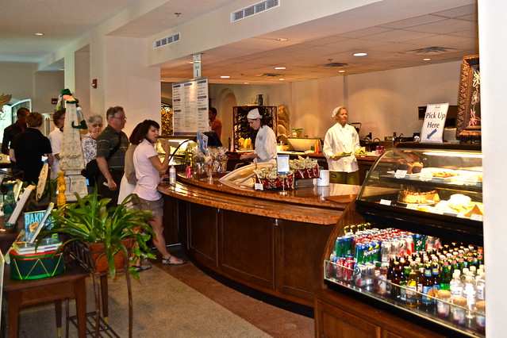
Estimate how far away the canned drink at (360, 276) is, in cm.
295.9
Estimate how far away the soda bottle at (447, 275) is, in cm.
269.9
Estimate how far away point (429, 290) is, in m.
2.655
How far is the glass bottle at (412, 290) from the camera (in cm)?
269.9
